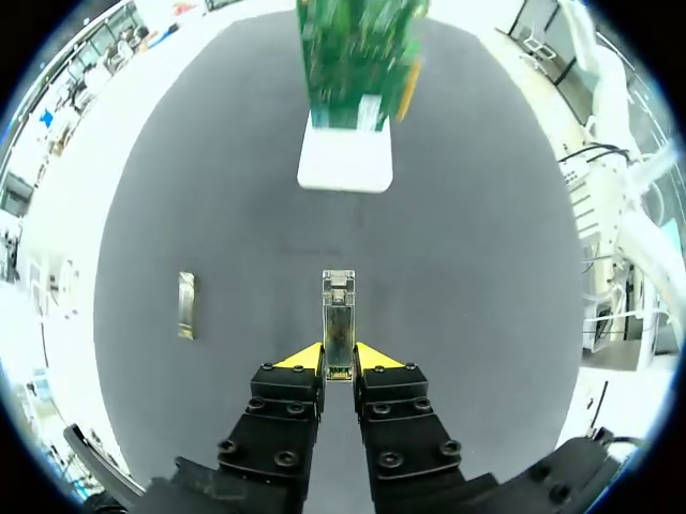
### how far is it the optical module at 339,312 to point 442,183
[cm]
15.6 centimetres

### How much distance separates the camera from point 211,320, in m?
0.162 metres

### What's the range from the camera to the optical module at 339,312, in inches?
4.8 inches

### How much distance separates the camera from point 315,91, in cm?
11.5 centimetres

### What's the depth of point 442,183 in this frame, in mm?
191 millimetres

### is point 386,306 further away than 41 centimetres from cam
No

